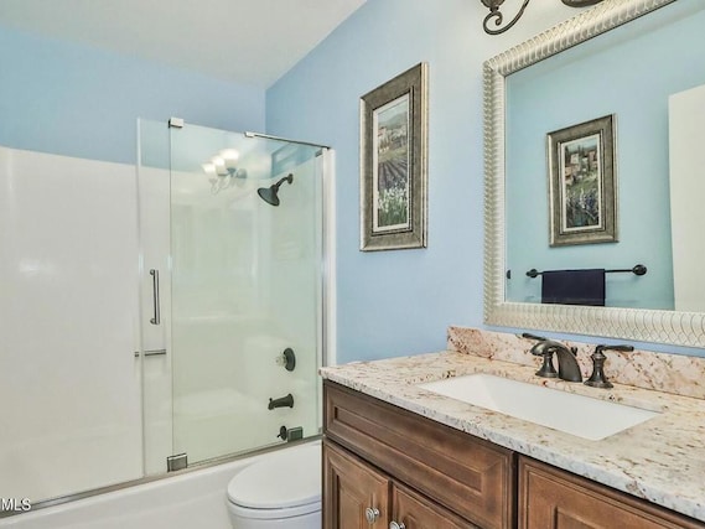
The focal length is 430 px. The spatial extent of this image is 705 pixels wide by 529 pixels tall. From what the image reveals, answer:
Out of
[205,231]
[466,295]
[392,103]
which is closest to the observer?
[466,295]

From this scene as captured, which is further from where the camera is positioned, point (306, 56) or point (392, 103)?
point (306, 56)

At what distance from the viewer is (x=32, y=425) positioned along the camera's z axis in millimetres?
2147

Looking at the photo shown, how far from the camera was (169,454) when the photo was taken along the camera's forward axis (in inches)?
76.6

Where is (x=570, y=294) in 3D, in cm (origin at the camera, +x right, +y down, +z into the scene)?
(62, 8, 125)

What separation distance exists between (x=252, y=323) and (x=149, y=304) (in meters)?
0.55

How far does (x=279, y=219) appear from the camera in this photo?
2424 millimetres

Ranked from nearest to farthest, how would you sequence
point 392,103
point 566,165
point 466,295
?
point 566,165, point 466,295, point 392,103

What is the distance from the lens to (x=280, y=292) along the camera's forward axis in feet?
7.91

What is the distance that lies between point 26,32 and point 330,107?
166cm

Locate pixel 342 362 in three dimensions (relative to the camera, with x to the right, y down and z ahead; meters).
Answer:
(-0.05, 0.50, 2.19)

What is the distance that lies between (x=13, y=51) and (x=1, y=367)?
1.64 metres

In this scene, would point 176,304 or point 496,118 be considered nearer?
point 496,118

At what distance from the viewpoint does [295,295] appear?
2.39 meters

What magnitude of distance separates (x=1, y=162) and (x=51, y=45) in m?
0.72

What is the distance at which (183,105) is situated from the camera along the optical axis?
8.71 feet

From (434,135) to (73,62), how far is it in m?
2.08

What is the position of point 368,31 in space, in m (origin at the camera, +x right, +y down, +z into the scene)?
(0.07, -1.07, 1.97)

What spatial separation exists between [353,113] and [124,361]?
72.7 inches

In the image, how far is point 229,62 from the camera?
255 cm

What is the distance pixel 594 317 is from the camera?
118 cm

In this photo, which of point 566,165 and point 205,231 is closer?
point 566,165

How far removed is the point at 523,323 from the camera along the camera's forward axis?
133 centimetres
